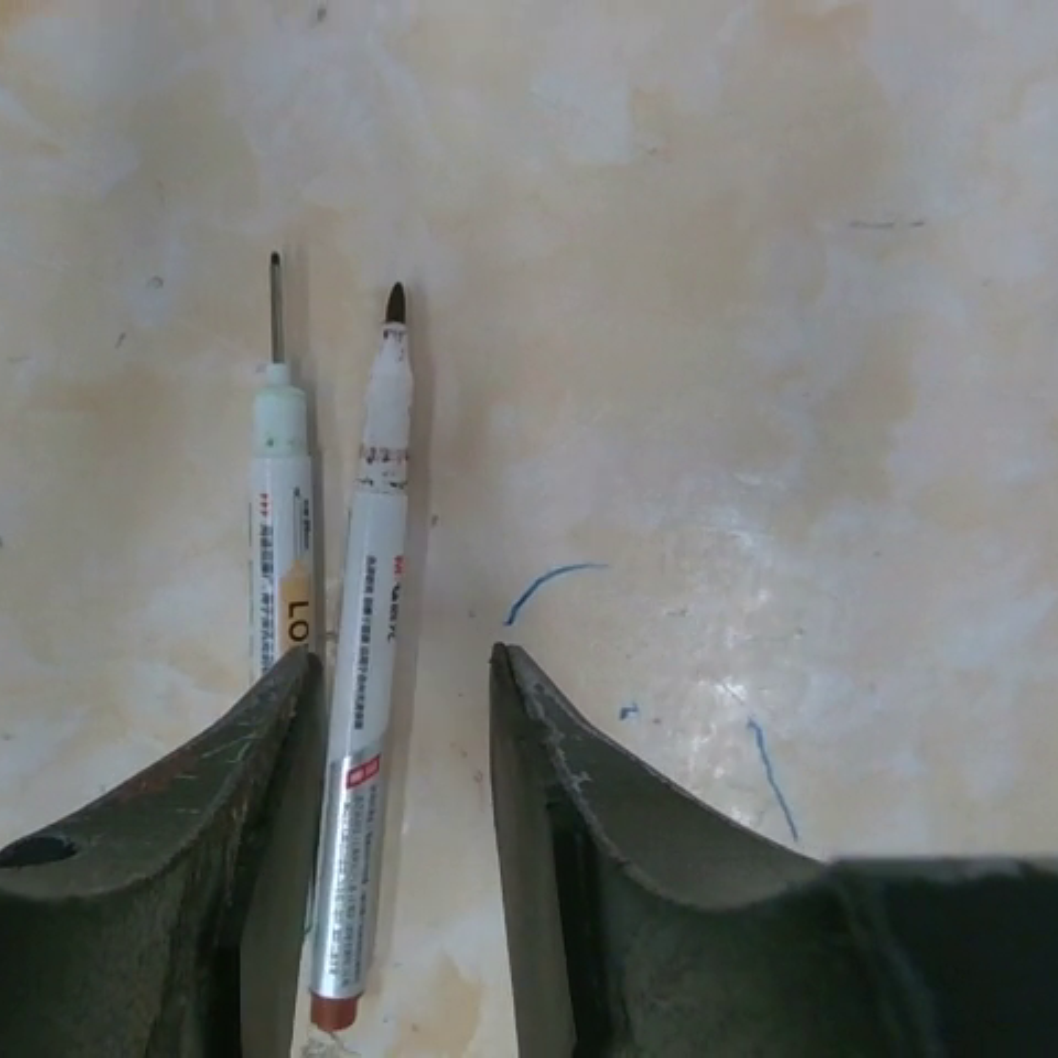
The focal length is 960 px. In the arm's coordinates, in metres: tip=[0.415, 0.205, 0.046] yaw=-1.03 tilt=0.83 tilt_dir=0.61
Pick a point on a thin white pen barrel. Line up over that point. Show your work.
Thin white pen barrel: at (375, 508)
Spot straight below the gripper: (420, 641)
Gap right in the image ≈ -0.008 m
Gap up in the image ≈ 0.025 m
Image right, in the arm's axes = (cos(yaw), sin(yaw)) = (cos(-1.03), sin(-1.03)) = (0.515, -0.857)
Image up, in the arm's axes = (-sin(yaw), cos(yaw)) = (0.857, 0.515)
Move = gap right × image right + gap up × image up = -0.008 × (0.515, -0.857) + 0.025 × (0.857, 0.515) = (0.017, 0.020) m
New position = tip + move = (0.415, 0.205) + (0.017, 0.020) = (0.432, 0.225) m
Length of the move = √(0.017² + 0.020²) = 0.026 m
Lined up before moving (within 0.02 m)? 0.026 ≥ 0.02, so no
